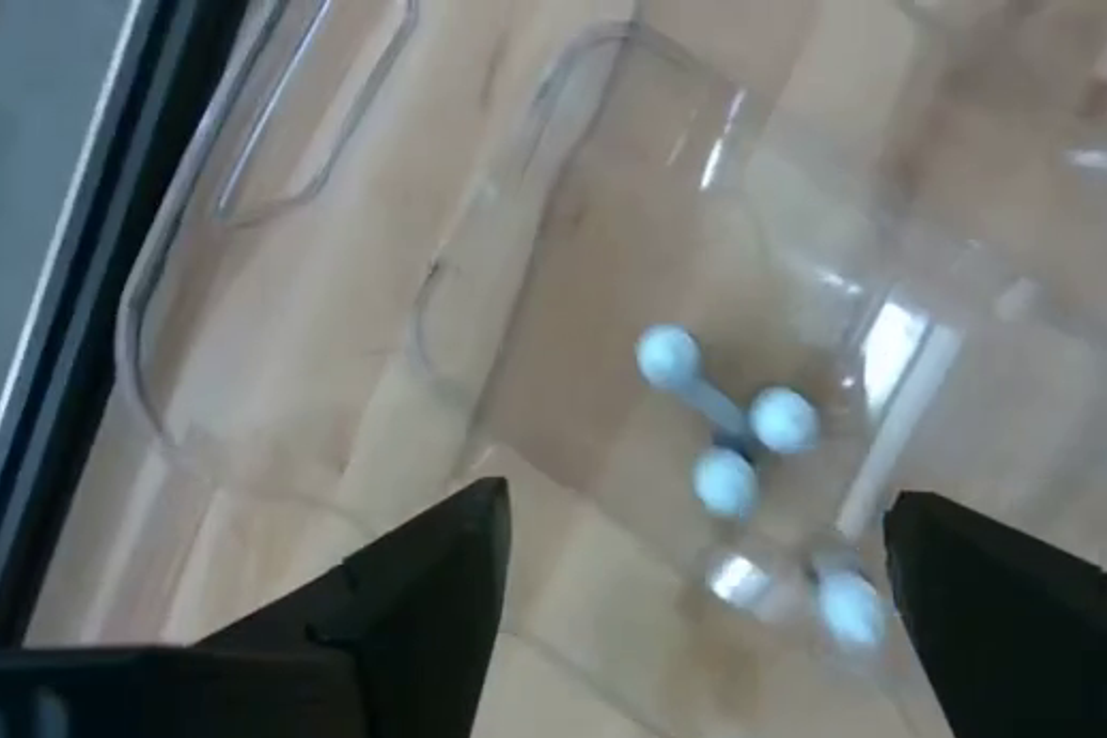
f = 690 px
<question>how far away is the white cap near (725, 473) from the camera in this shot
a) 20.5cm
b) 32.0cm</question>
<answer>a) 20.5cm</answer>
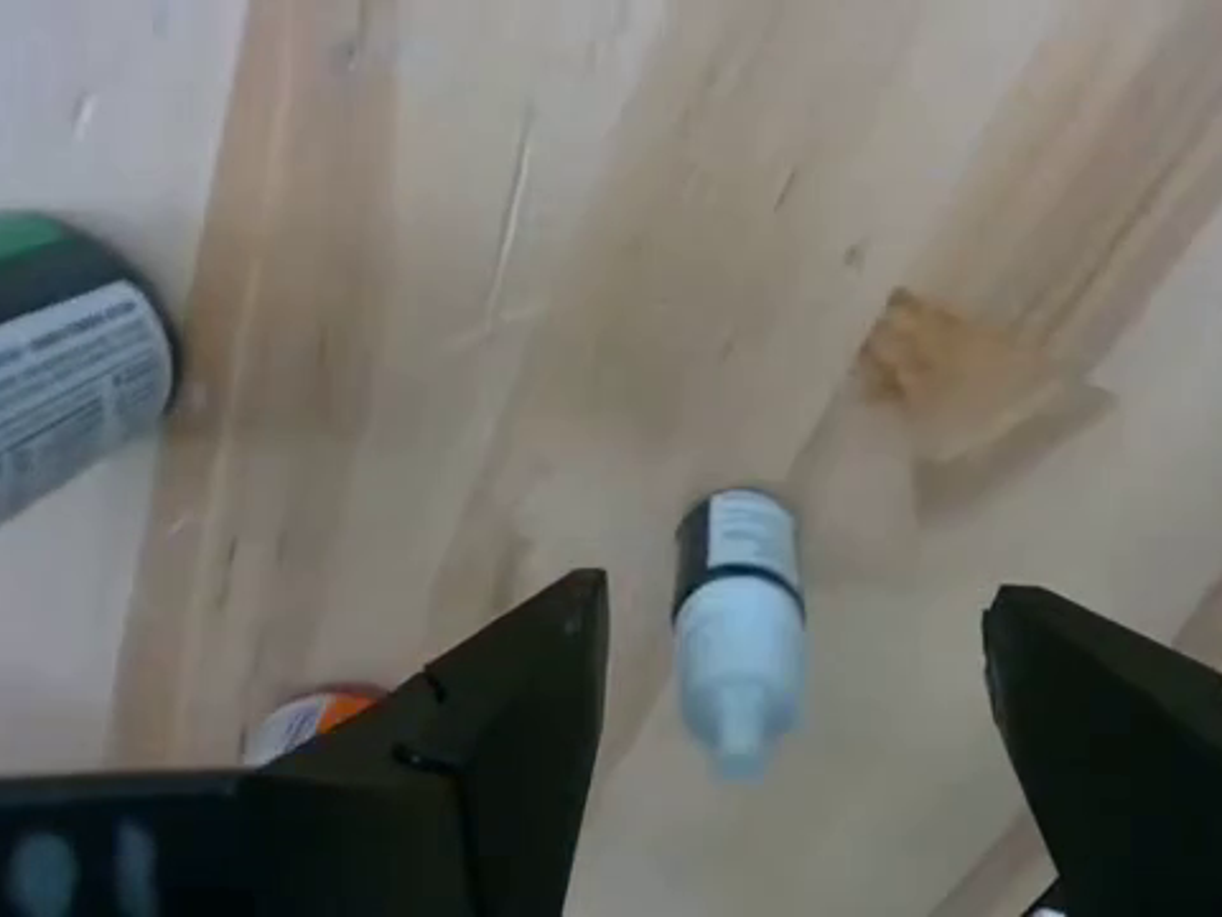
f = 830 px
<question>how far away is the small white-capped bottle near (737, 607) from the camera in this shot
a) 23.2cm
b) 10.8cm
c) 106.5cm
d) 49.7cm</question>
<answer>b) 10.8cm</answer>
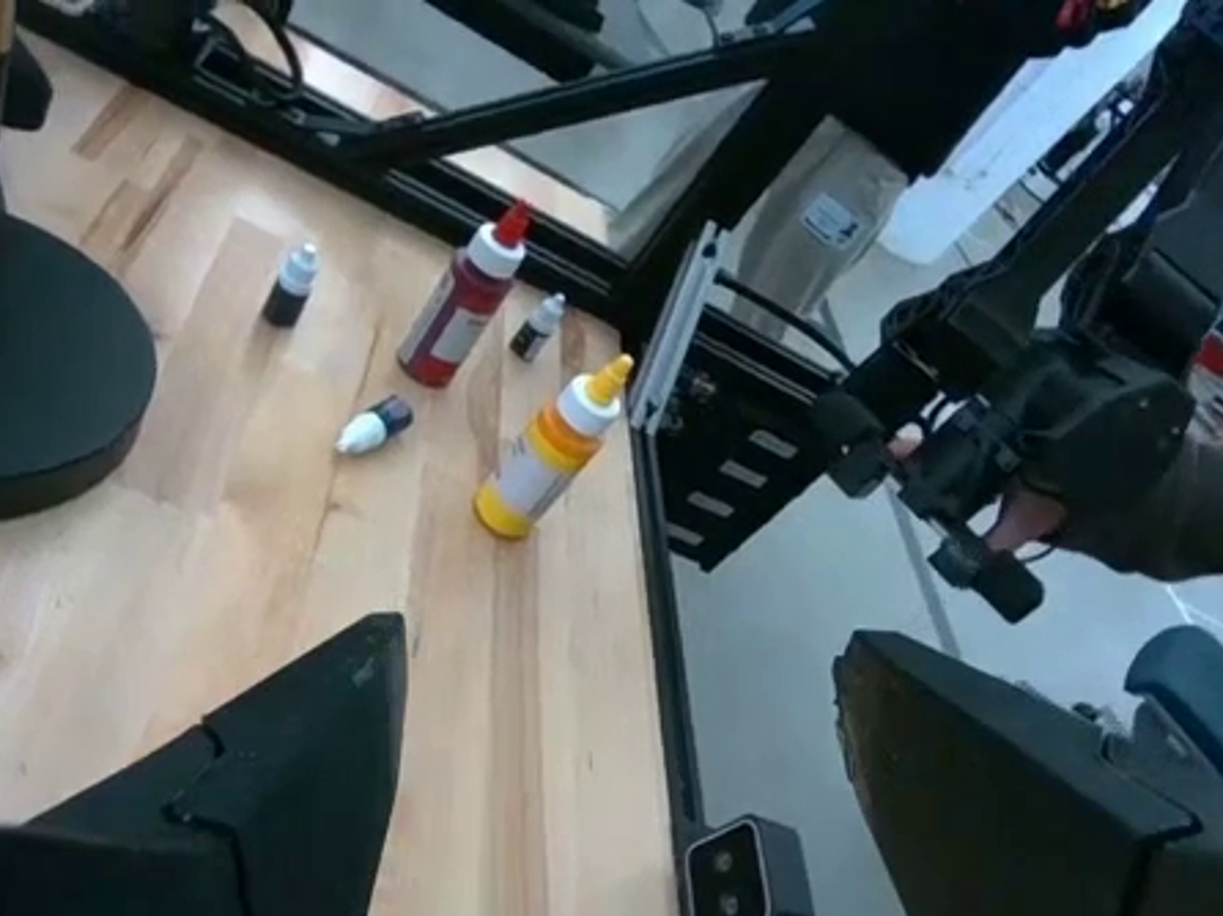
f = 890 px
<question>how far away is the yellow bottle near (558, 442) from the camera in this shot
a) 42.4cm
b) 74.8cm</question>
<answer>a) 42.4cm</answer>
